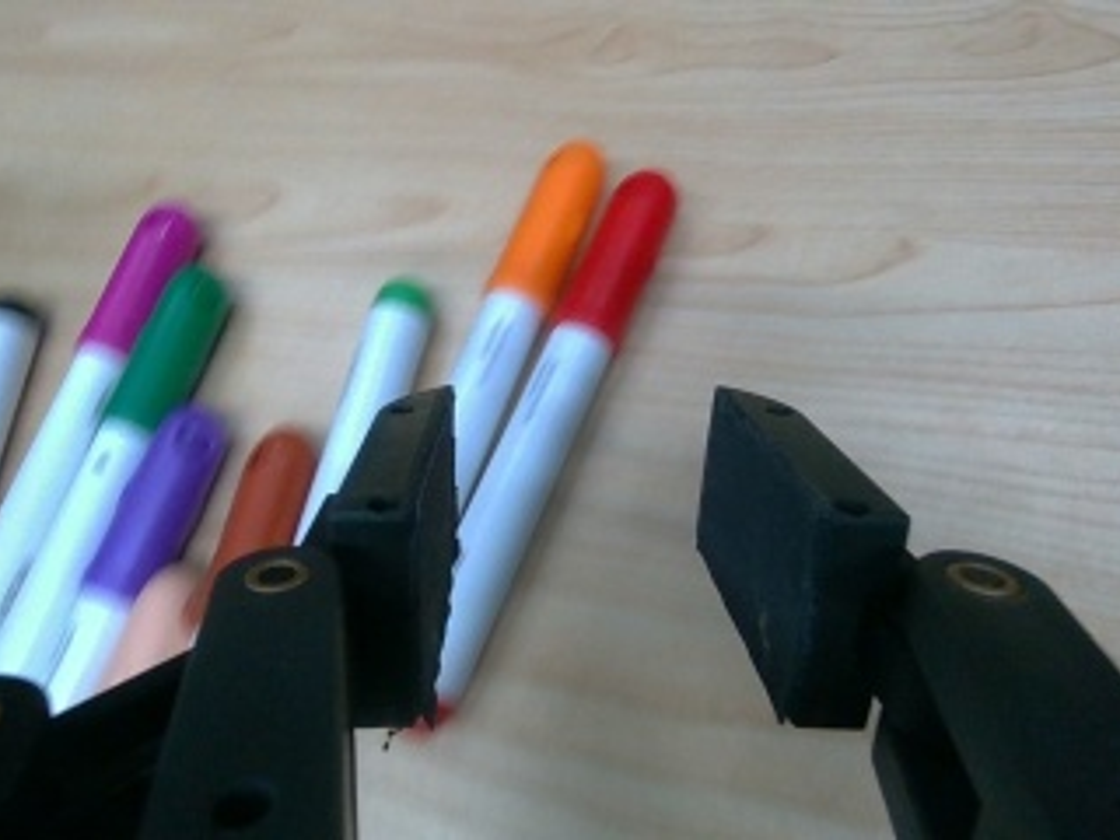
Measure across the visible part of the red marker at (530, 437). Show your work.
Actual size ~ 1.4 cm
Opposite edges: (509, 428), (567, 454)
Size in pixels = sqrt((567 - 509)**2 + (454 - 428)**2) = 64 px
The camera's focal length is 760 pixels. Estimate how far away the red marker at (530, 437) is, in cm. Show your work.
Distance = focal length * actual size / size in pixels = 760 * 1.4 / 64 = 16.6 cm
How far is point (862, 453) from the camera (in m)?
0.162
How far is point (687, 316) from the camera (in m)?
0.181
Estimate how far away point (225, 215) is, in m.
0.219
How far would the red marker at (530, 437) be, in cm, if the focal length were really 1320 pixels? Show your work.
Distance = focal length * actual size / size in pixels = 1320 * 1.4 / 64 = 28.9 cm
